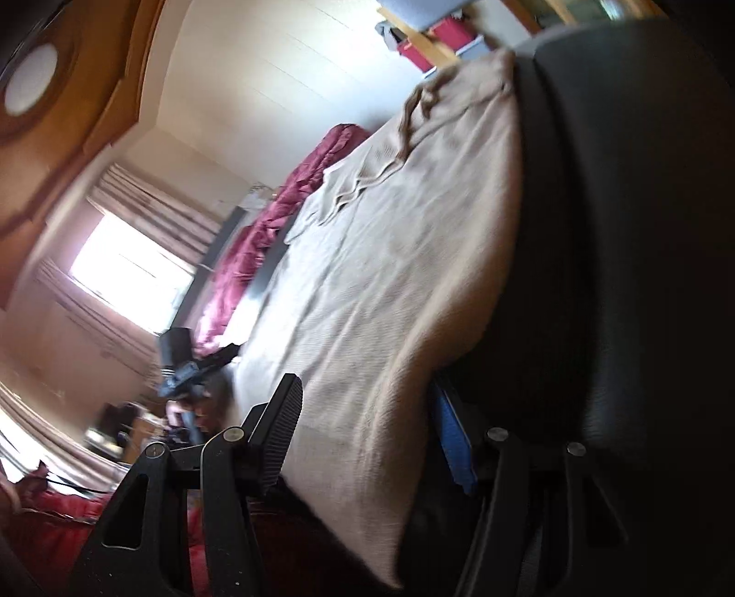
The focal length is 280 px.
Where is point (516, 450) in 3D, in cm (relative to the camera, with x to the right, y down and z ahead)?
(4.4, 4.4, 6.6)

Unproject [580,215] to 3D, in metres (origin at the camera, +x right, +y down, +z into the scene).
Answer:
(0.108, -0.043, 0.110)

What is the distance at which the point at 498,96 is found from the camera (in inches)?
7.22

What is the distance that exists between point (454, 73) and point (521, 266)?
1.114 feet

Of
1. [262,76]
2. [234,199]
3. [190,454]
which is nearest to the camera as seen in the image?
[190,454]

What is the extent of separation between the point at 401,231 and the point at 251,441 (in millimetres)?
179

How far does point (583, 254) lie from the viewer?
102mm

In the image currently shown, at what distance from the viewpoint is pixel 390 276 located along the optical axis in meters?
0.196

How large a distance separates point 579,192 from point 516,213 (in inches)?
1.64

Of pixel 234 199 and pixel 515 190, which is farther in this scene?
pixel 234 199

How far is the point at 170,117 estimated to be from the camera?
2.515 meters

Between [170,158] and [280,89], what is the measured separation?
6.116ft

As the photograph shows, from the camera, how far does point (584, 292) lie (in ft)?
0.316

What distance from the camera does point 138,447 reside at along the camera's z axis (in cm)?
138.8

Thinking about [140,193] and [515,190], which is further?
[140,193]

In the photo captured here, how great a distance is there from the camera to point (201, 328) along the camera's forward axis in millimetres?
2216

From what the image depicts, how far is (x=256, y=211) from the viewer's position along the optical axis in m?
3.397

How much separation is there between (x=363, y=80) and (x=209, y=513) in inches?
114.12

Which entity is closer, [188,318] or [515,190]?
[515,190]

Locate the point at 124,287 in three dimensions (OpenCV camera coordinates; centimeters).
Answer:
(-272.8, -14.8, 230.7)

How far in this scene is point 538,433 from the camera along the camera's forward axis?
0.283 ft

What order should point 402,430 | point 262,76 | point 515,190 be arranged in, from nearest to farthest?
point 402,430
point 515,190
point 262,76
